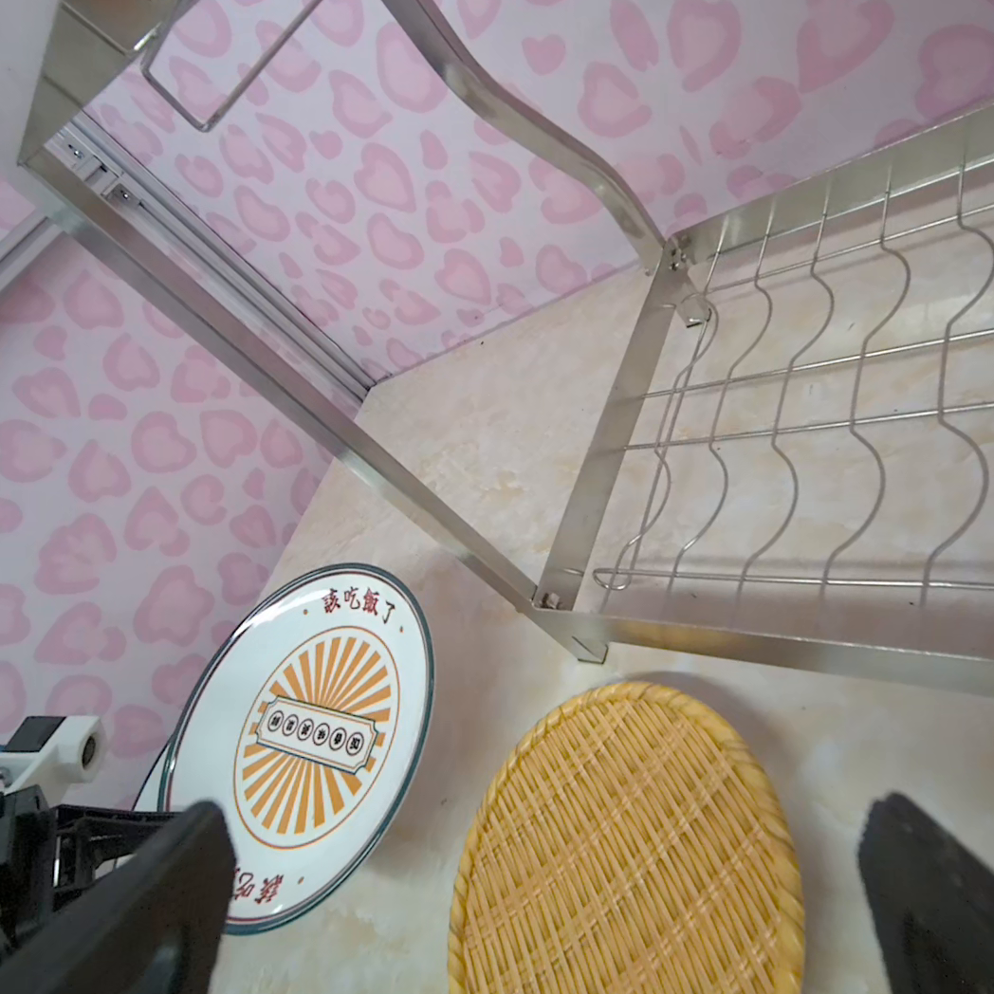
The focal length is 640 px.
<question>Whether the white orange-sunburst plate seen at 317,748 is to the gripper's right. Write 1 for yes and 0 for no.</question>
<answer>0</answer>
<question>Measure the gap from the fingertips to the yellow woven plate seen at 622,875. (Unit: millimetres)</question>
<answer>235 mm</answer>
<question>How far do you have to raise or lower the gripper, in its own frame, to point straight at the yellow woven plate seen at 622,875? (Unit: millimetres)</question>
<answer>down 197 mm</answer>
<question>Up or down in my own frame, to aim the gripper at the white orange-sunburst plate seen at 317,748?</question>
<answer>down</answer>
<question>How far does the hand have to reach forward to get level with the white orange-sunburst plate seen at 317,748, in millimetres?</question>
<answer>221 mm</answer>
